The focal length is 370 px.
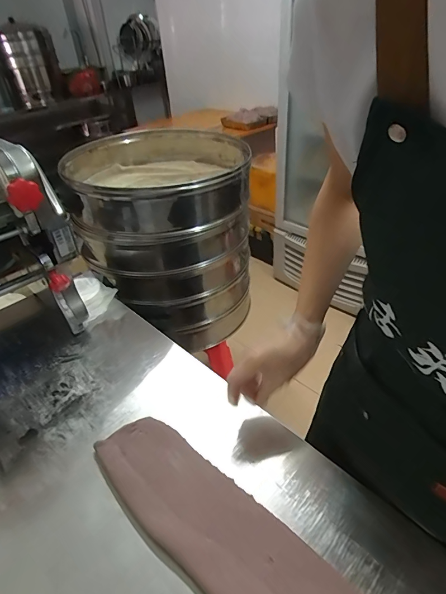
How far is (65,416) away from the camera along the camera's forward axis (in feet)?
1.93

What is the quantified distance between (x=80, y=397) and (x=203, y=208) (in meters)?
0.54

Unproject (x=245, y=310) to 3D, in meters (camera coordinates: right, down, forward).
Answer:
(0.071, 0.042, 1.188)

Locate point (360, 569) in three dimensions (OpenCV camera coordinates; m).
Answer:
(0.150, 0.297, 0.401)

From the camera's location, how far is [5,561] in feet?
1.39

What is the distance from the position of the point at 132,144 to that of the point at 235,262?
0.52m

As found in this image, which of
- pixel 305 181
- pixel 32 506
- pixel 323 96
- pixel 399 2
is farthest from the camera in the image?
pixel 305 181

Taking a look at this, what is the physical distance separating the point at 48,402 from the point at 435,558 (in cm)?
57.2

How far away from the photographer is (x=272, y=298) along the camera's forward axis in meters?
2.20

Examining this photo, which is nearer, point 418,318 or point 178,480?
point 418,318

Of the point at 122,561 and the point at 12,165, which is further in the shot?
the point at 12,165

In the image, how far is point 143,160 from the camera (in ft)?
4.04

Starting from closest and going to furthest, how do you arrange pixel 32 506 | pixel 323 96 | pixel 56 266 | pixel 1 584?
pixel 323 96 → pixel 1 584 → pixel 32 506 → pixel 56 266

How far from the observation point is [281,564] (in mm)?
403

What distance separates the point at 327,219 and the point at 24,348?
0.64m

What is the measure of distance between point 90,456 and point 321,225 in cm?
45.4

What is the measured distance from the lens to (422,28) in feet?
0.65

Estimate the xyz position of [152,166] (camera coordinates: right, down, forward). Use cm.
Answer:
(-23.1, -42.6, 119.8)

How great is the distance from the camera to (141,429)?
1.794 feet

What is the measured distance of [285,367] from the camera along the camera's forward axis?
19.54 inches

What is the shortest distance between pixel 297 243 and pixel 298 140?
1.604 ft

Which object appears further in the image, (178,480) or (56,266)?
(56,266)

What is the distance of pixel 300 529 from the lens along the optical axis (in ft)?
1.43
